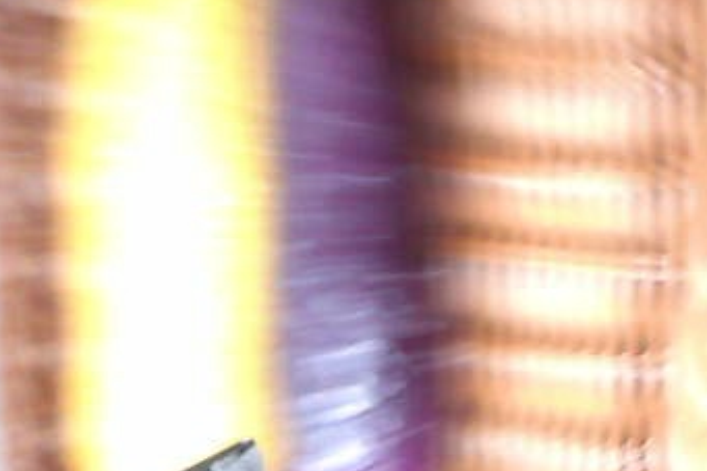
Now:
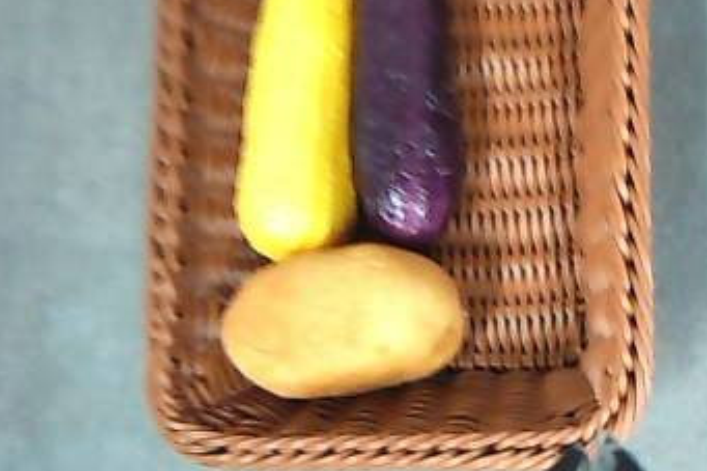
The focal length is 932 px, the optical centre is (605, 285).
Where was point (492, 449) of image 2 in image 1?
out of view
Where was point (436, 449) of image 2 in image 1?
out of view
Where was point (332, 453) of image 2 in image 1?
out of view
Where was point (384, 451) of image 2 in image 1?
out of view
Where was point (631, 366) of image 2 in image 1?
out of view
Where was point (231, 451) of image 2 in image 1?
out of view
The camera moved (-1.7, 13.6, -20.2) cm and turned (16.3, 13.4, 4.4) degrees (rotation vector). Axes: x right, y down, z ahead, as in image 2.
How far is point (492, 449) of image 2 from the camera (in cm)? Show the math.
In image 1: out of view, so can't triangulate
Depth ≈ 32.5 cm
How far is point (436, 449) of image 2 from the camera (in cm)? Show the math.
In image 1: out of view, so can't triangulate
Depth ≈ 32.3 cm
